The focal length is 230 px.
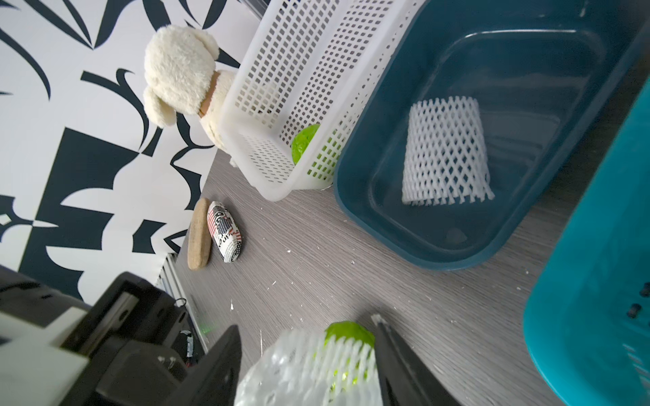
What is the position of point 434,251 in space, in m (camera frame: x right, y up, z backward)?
(0.123, -0.045, -0.232)

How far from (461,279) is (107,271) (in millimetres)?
859

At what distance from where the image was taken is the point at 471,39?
0.251m

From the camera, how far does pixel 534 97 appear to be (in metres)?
0.208

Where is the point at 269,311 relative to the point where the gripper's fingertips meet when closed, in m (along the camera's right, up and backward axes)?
(-0.075, -0.116, -0.287)

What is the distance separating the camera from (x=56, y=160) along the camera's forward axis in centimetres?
50.3

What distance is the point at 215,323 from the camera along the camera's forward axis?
481 millimetres

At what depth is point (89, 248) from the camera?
0.603 metres

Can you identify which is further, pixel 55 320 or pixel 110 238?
pixel 110 238

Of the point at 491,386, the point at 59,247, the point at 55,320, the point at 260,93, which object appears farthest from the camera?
the point at 59,247

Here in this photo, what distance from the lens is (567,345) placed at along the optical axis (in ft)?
0.355

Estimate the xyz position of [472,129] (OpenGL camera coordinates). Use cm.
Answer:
(15.3, 6.8, -22.0)

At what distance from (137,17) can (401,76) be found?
0.598 m

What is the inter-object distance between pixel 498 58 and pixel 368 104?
138 mm

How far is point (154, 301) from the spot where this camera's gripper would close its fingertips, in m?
0.114

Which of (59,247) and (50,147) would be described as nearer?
(50,147)

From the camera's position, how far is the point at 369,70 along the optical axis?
8.59 inches

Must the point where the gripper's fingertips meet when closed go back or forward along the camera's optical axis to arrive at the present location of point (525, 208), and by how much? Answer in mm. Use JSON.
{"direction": "forward", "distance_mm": 54}

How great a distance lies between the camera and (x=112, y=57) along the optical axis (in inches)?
19.56

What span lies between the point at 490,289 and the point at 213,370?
9.16 inches

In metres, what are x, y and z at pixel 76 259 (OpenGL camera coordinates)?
(-0.622, -0.135, -0.595)

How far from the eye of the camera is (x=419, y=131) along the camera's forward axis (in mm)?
237

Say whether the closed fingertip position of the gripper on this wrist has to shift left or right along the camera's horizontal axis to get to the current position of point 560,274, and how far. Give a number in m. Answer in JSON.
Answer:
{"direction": "right", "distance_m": 0.116}

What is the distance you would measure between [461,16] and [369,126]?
0.455 ft

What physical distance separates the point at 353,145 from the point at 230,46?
0.567 m

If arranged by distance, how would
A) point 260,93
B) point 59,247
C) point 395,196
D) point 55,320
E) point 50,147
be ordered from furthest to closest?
point 59,247 → point 50,147 → point 260,93 → point 395,196 → point 55,320
